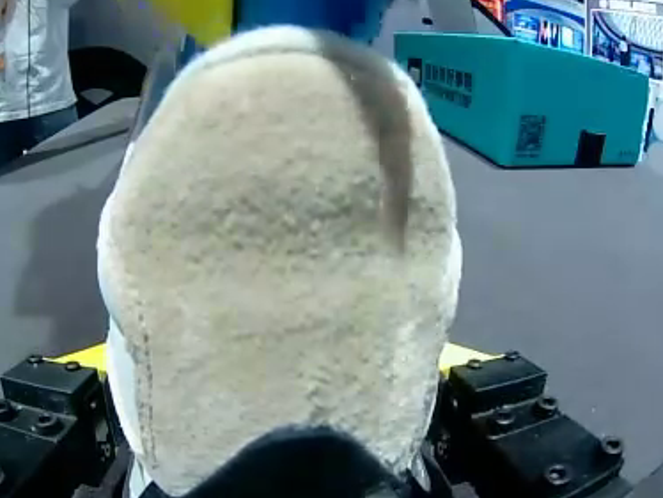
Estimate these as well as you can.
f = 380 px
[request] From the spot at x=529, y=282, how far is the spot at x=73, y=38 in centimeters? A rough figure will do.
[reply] About 283 centimeters.
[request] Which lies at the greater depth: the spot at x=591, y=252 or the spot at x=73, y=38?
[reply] The spot at x=73, y=38.
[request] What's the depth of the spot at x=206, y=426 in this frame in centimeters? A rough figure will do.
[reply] About 5 centimeters.
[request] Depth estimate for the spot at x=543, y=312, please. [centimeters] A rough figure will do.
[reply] About 18 centimeters.
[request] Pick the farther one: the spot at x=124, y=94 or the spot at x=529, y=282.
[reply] The spot at x=124, y=94.
